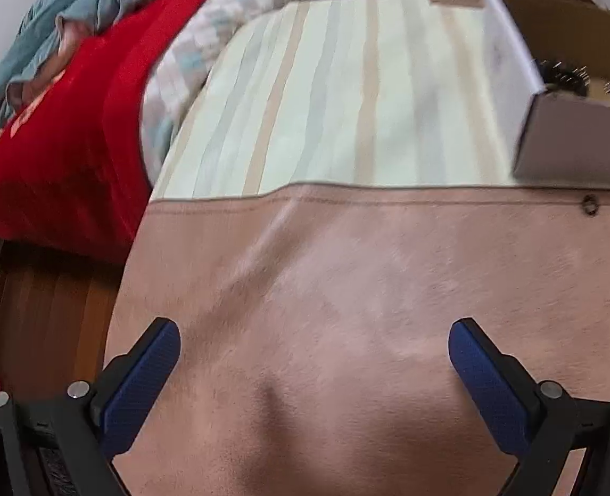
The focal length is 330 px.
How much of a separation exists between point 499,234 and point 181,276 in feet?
0.661

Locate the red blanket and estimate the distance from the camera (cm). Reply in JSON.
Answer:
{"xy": [60, 129], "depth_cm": 30.2}

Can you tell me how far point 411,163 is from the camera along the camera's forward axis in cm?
19.3

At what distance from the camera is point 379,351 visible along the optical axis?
6.25 inches

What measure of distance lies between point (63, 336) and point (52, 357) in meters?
0.104

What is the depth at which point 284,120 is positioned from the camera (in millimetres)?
239

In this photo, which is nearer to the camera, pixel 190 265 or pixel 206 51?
pixel 190 265

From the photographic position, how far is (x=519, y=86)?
12.8 cm

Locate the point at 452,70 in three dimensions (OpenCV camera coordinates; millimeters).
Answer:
(117, -139, 212)

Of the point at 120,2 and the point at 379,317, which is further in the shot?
the point at 120,2

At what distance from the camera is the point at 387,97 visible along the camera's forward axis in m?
0.218

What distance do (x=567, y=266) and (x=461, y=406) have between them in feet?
0.318

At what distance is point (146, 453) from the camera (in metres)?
0.169

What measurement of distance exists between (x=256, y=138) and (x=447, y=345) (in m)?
0.196

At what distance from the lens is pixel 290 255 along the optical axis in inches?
7.61

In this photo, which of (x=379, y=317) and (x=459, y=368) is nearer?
(x=459, y=368)

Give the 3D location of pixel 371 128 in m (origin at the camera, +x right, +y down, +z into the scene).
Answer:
(0.046, -0.082, 0.211)

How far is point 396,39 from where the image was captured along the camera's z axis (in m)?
0.243
